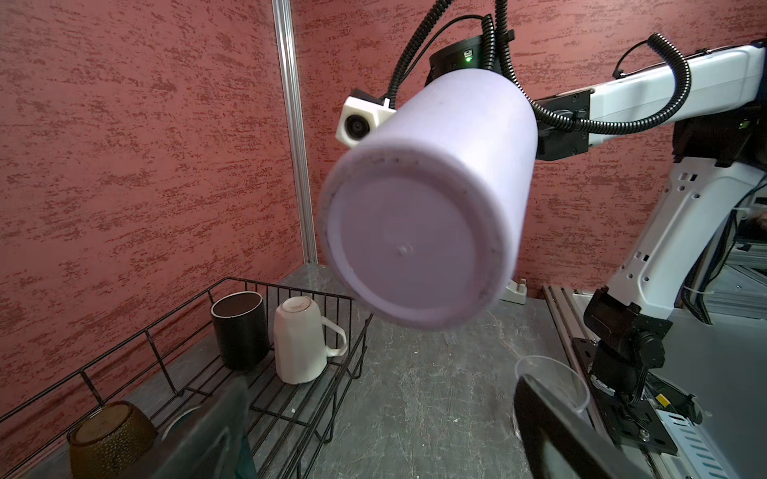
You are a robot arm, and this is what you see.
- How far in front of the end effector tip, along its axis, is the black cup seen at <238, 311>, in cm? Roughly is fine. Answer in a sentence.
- Moving straight along its axis, the tool tip reaches the level of the black cup seen at <238, 311> after 30 cm.
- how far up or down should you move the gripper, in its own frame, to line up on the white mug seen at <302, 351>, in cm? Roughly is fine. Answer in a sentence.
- The TCP, moving up or down in the gripper's frame to center on the white mug seen at <302, 351>, needs to go 25 cm down.
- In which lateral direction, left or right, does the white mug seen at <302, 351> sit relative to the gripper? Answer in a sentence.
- From the hand's current position, the white mug seen at <302, 351> is to the left.
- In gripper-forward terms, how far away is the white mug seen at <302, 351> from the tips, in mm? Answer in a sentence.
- In the gripper's forward direction, the gap from the tips to the white mug seen at <302, 351> measures 238 mm.
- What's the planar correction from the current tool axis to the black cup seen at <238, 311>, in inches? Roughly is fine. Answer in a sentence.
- The in-plane displacement from the gripper axis to the black cup seen at <238, 311> amounts to 9 in left and 9 in down.
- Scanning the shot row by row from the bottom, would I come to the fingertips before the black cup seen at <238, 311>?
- Yes.
